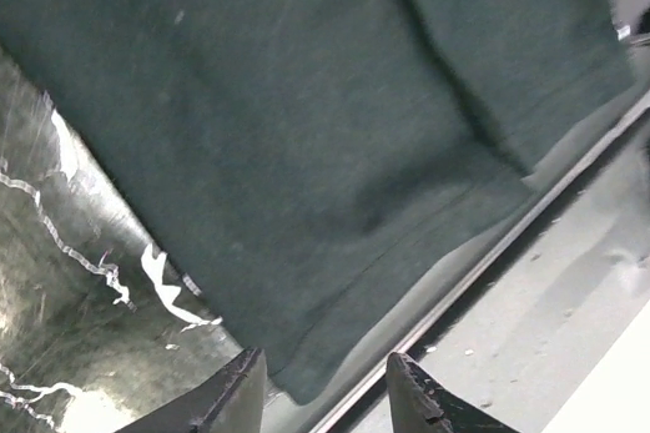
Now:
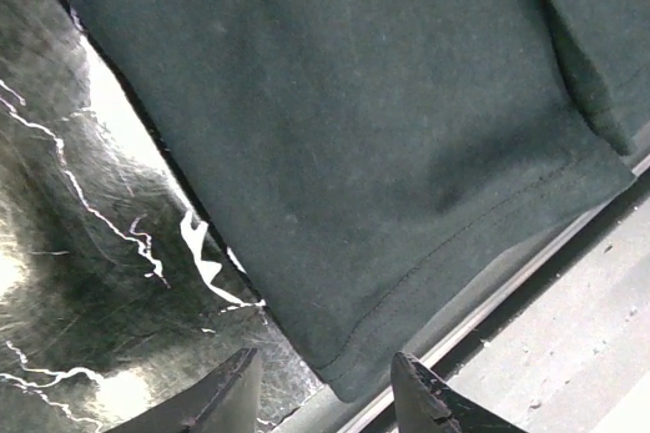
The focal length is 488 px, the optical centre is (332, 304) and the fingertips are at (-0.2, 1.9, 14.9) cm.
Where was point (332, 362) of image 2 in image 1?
[283, 369]
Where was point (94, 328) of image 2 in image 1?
[71, 349]
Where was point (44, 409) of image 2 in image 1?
[30, 422]
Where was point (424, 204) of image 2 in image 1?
[353, 227]
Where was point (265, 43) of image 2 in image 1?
[202, 106]
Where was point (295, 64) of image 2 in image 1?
[228, 121]
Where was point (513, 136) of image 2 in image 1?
[427, 165]
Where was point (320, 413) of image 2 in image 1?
[281, 417]
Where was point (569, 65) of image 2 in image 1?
[469, 105]
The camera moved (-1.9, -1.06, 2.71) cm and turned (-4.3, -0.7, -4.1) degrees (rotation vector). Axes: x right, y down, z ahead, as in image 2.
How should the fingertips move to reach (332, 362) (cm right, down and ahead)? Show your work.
Same point in image 1: (283, 369)
Lens distortion: small
With the camera's turn undone = (283, 369) rotated by (4.3, 0.7, 4.1) degrees = (286, 329)
Parallax in x = 286 - 332 = -46 px
Pixels from centre = 286 - 332 = -46 px
Depth = (focal length × move right - pixels from centre × move ahead) / parallax = (488 × (-1.9) - (-46) × 2.71) / (-46) = (-927.2 - (-124.66)) / (-46) = -802.54 / (-46) = 17.4 cm
Right of the camera = (x - centre x) × depth / focal length = (332 - 332) × 17.4 / 488 = 0.0 cm
Down from the camera = (y - centre y) × depth / focal length = (362 - 304) × 17.4 / 488 = 2.1 cm
From the fingertips = (right, down, depth) - fingertips = (0.0, 2.1, 17.4) - (-0.2, 1.9, 14.9) = (0.2, 0.2, 2.5) cm
Between the fingers? no
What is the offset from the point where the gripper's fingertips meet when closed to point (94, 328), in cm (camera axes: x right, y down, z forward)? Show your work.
Same point in image 1: (71, 349)
Lens distortion: small
With the camera's turn undone = (71, 349) rotated by (4.3, 0.7, 4.1) degrees = (78, 294)
Parallax in y = 294 - 328 = -34 px
Pixels from centre = 294 - 304 = -10 px
Depth = (focal length × move down - pixels from centre × move ahead) / parallax = (488 × (-1.06) - (-10) × 2.71) / (-34) = (-517.28 - (-27.1)) / (-34) = -490.18 / (-34) = 14.4 cm
Right of the camera = (x - centre x) × depth / focal length = (94 - 332) × 14.4 / 488 = -7.0 cm
Down from the camera = (y - centre y) × depth / focal length = (328 - 304) × 14.4 / 488 = 0.7 cm
From the fingertips = (right, down, depth) - fingertips = (-7.0, 0.7, 14.4) - (-0.2, 1.9, 14.9) = (-6.8, -1.2, -0.5) cm
Between the fingers? no
